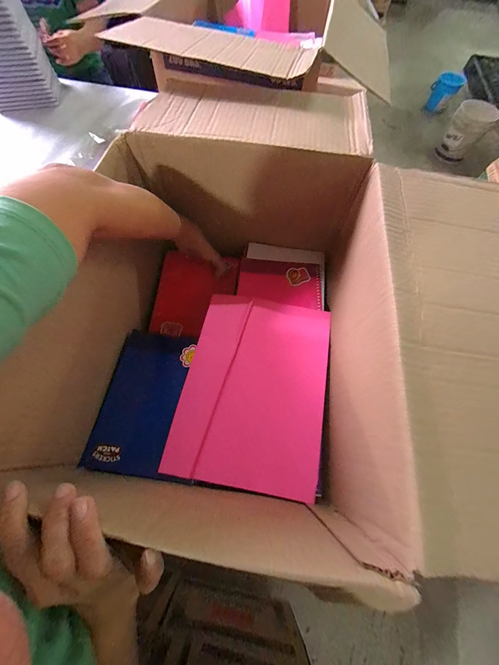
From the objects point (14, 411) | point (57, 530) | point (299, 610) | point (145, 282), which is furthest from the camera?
point (299, 610)

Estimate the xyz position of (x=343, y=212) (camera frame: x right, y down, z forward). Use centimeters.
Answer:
(15.0, -19.2, 39.0)

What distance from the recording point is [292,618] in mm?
764

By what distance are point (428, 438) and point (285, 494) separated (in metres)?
0.20

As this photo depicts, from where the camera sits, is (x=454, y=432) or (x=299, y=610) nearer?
(x=454, y=432)

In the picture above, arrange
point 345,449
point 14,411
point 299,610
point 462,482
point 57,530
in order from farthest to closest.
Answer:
point 299,610, point 345,449, point 14,411, point 462,482, point 57,530

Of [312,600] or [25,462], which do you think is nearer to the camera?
[25,462]

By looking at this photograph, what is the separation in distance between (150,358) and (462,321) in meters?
0.40

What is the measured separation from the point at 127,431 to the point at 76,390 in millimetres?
90

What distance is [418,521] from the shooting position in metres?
0.17

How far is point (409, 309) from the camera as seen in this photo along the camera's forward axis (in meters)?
0.23

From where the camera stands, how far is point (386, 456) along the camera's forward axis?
0.686 ft

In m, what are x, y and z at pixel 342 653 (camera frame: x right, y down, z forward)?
(0.346, 1.197, 0.909)

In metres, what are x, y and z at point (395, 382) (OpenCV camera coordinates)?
(0.126, 0.043, 0.211)

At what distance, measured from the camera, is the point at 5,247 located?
155mm

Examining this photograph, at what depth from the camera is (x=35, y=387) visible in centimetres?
24.3

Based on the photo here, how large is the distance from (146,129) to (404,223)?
0.36m

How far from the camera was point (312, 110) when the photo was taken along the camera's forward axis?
1.213 feet

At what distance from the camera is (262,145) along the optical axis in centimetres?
32.5

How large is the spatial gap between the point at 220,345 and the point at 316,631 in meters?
1.30

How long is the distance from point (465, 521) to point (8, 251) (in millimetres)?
363

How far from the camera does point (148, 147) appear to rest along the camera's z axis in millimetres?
338

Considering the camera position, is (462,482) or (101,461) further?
(101,461)
